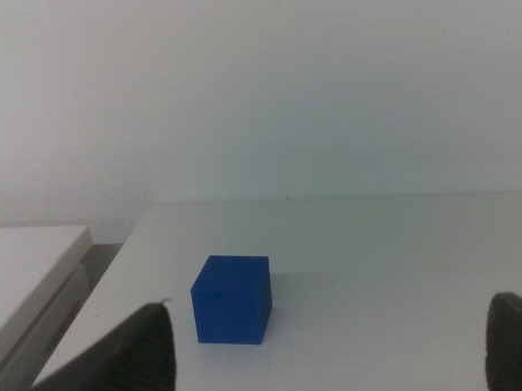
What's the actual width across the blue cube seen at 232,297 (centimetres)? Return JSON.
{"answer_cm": 6.6}

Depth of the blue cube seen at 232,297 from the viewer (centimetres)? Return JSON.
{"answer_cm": 38.4}

